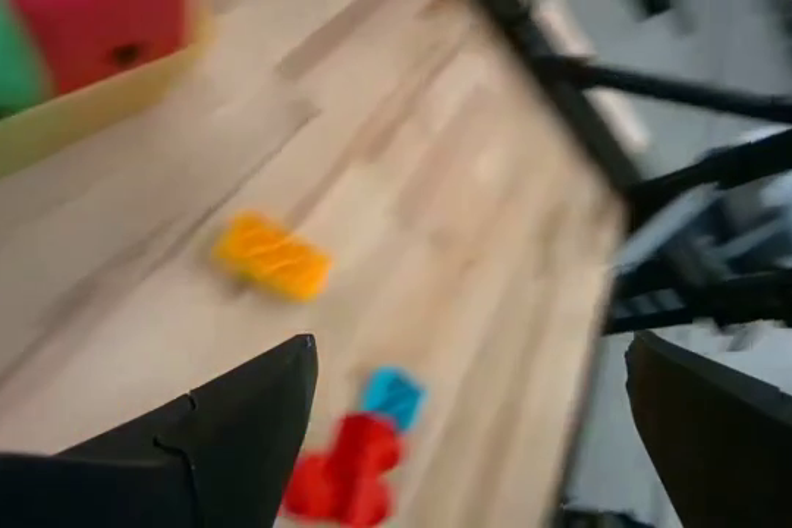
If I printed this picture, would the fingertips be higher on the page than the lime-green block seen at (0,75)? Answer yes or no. No.
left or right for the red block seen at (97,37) Left.
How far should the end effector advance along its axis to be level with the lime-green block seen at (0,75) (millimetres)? 90 millimetres.
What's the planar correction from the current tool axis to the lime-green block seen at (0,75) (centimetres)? 16.7 centimetres to the left and 6.3 centimetres up.
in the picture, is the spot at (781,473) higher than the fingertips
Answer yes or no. No.
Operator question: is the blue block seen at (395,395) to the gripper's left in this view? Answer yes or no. Yes.
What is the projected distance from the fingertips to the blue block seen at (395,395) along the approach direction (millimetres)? 169 millimetres.
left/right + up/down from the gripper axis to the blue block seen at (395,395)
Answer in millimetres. 31 millimetres to the left and 130 millimetres down.
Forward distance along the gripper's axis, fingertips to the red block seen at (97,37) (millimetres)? 126 millimetres.
